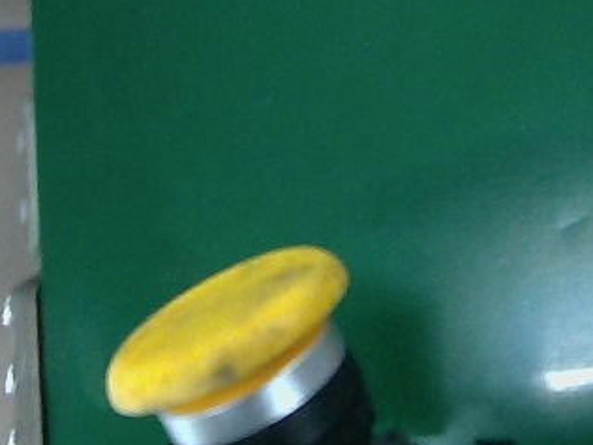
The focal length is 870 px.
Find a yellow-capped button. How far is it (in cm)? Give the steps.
Position in the image: (226, 337)
Edge pixels: (115, 406), (343, 264)
Apparent span = √((343 - 115)² + (406 - 264)²) = 269 px
True span ≈ 4.3 cm
Depth = focal length × true span / apparent span = 870 × 4.3 / 269 = 13.9 cm
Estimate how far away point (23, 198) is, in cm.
25.4
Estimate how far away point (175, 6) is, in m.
0.18
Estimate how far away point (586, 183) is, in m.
0.18
